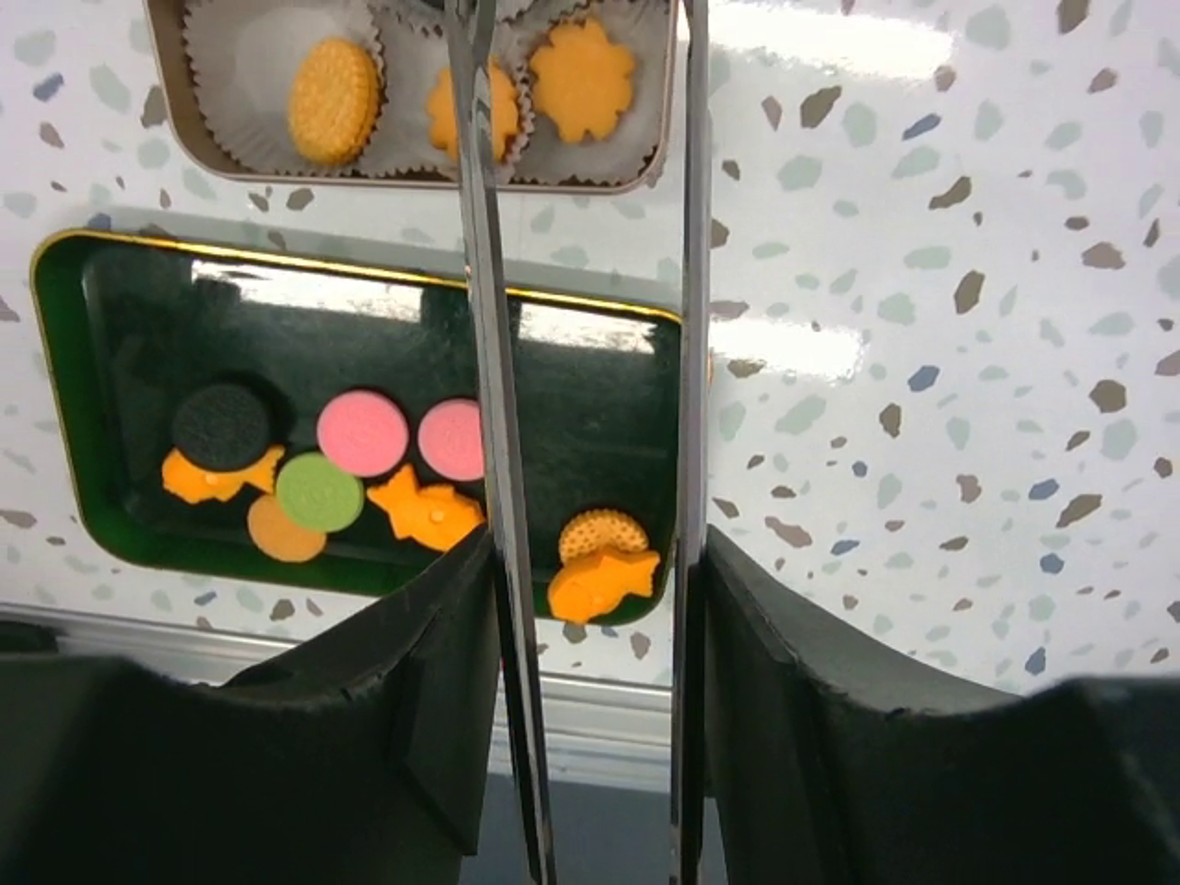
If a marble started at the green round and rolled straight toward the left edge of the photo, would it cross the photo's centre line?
no
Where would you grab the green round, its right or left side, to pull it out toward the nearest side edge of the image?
left
